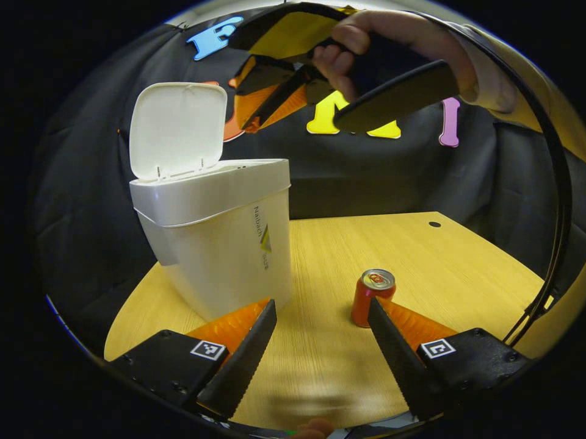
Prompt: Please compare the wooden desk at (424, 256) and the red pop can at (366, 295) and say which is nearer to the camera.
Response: It looks like the red pop can is nearer.

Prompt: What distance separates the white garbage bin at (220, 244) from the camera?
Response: Around 19.5 cm.

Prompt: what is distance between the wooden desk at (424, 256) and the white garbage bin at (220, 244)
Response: My estimate is 49.7 cm.

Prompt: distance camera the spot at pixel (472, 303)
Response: Roughly 23.3 cm from the viewpoint.

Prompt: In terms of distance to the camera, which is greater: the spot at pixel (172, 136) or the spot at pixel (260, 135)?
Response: The spot at pixel (260, 135), I'd say.

